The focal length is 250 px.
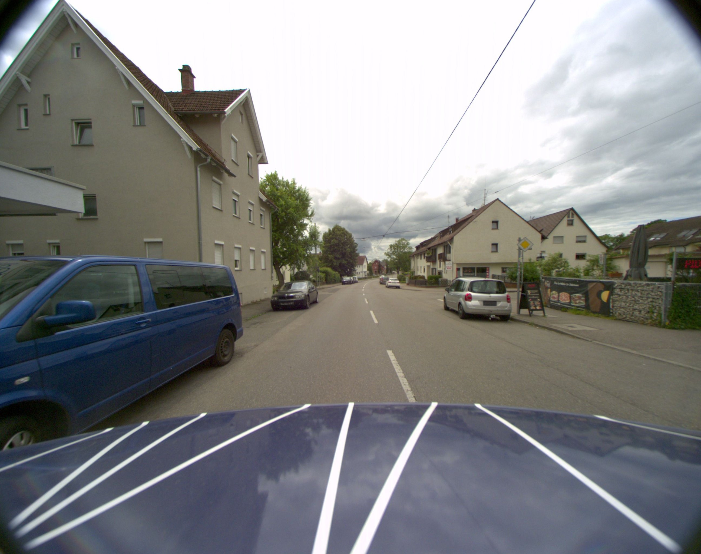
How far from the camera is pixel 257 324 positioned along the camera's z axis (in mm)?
9540

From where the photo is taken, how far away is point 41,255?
10.3 metres

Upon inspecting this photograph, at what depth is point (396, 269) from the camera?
246 feet

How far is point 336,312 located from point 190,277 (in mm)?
8155

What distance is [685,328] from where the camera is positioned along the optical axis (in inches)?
260

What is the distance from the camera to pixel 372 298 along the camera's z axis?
60.7 ft

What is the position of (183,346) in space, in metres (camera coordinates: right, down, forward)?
(-2.40, 0.96, 3.51)

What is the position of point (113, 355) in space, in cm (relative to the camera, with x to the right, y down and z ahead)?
(-243, 77, 250)

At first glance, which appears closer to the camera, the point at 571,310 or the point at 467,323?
the point at 467,323

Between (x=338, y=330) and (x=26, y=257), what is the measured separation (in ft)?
44.8

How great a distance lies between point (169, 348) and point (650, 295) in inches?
456

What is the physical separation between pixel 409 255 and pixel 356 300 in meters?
60.9

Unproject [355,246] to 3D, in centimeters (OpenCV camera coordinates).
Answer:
(99, -926, 6829)

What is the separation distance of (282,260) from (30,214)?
26.8m

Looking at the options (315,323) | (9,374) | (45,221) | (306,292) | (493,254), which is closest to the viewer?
(9,374)

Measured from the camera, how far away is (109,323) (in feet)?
8.94

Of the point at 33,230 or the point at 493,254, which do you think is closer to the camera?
the point at 33,230

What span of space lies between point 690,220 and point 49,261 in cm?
8579

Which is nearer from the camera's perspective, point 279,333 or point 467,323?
point 279,333

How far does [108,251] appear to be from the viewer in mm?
10188

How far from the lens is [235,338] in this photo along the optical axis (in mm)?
5109

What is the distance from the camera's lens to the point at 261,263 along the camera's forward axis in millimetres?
17118

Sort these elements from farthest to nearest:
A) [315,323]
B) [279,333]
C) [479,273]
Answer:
1. [479,273]
2. [315,323]
3. [279,333]
